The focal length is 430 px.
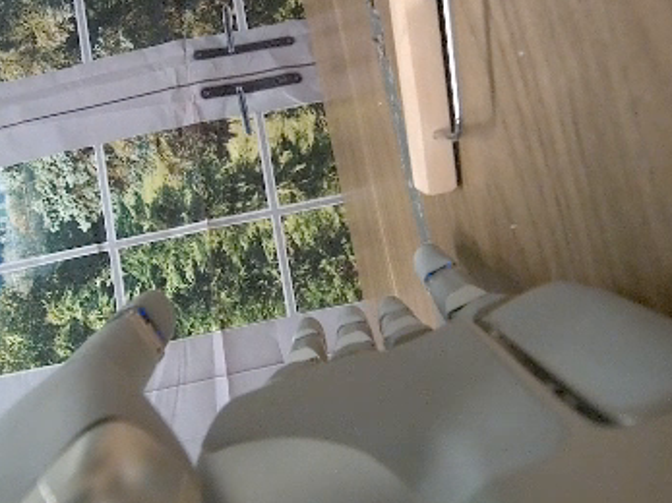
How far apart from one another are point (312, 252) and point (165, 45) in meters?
0.302

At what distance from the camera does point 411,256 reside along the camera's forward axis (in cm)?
29.4

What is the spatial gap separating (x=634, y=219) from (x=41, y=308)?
552 mm

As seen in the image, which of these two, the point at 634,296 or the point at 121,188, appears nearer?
the point at 634,296

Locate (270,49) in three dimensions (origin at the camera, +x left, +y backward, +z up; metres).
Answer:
(0.086, -0.532, 0.234)

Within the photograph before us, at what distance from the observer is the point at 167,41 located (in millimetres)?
512

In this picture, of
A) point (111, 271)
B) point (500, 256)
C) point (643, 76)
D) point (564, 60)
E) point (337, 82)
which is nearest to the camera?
point (643, 76)

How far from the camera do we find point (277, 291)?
0.511 metres

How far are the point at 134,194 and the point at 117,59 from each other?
0.162 metres

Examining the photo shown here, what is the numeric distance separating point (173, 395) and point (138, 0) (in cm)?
45.5

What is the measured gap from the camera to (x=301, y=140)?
0.528 meters

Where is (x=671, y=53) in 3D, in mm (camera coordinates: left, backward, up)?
(-64, -96, 36)

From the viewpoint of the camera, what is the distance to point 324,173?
0.530 metres

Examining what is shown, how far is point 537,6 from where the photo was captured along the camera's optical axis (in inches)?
5.07

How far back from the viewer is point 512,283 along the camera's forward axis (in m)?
0.174

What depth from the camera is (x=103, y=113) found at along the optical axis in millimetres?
493

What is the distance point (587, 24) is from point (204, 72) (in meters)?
0.484

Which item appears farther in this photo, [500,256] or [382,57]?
[382,57]

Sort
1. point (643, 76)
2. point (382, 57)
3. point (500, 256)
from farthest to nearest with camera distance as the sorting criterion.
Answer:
point (382, 57)
point (500, 256)
point (643, 76)

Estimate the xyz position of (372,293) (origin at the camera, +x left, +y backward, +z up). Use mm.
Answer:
(-33, -449, -38)

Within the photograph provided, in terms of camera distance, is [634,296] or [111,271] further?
[111,271]

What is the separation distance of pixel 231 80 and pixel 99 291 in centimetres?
28.7

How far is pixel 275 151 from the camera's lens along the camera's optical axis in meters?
0.521
